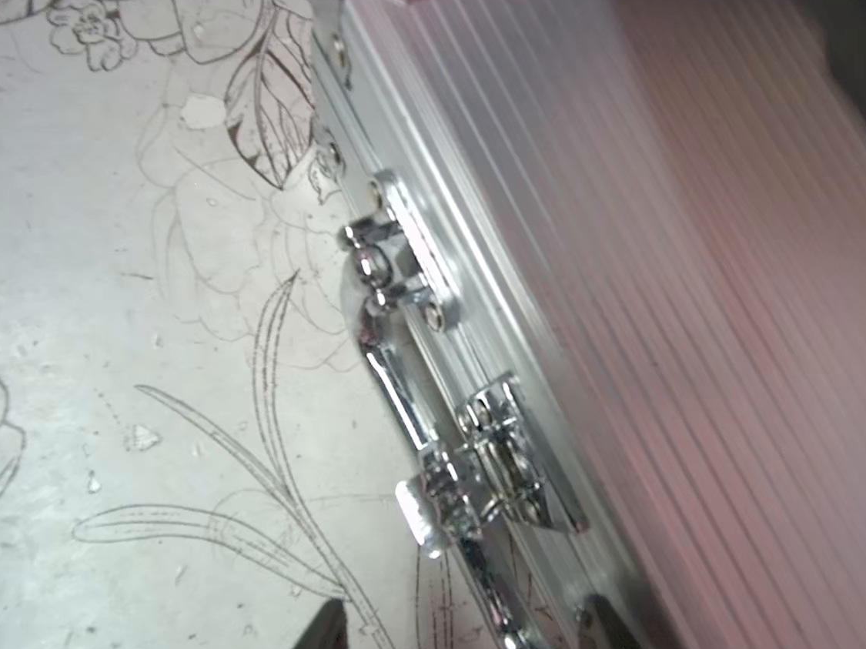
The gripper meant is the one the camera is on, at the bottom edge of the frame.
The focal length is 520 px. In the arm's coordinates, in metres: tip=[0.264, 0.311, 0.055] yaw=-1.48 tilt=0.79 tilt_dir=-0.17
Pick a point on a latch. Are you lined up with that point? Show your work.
Latch: pixel (505, 457)
Spot straight below the gripper: (424, 591)
Offset right in the picture ≈ 0.007 m
Offset up in the picture ≈ 0.030 m
Picture right, in the arm's axes = (cos(yaw), sin(yaw)) = (cos(-1.48), sin(-1.48)) = (0.091, -0.996)
Picture up, in the arm's axes = (-sin(yaw), cos(yaw)) = (0.996, 0.091)
Move = offset right × picture right + offset up × picture up = 0.007 × (0.091, -0.996) + 0.030 × (0.996, 0.091) = (0.031, -0.004) m
New position = tip + move = (0.264, 0.311) + (0.031, -0.004) = (0.295, 0.307) m
Distance to move = √(0.031² + (-0.004)²) = 0.031 m
Lined up (within 0.02 m)? 0.031 ≥ 0.02, so no
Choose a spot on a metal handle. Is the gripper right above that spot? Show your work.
Metal handle: pixel (403, 394)
Spot straight below the gripper: (424, 591)
Offset right in the picture ≈ -0.010 m
Offset up in the picture ≈ 0.045 m
Picture right, in the arm's axes = (cos(yaw), sin(yaw)) = (cos(-1.48), sin(-1.48)) = (0.091, -0.996)
Picture up, in the arm's axes = (-sin(yaw), cos(yaw)) = (0.996, 0.091)
Move = offset right × picture right + offset up × picture up = -0.010 × (0.091, -0.996) + 0.045 × (0.996, 0.091) = (0.044, 0.014) m
New position = tip + move = (0.264, 0.311) + (0.044, 0.014) = (0.308, 0.325) m
Distance to move = √(0.044² + 0.014²) = 0.046 m
Lined up (within 0.02 m)? 0.046 ≥ 0.02, so no
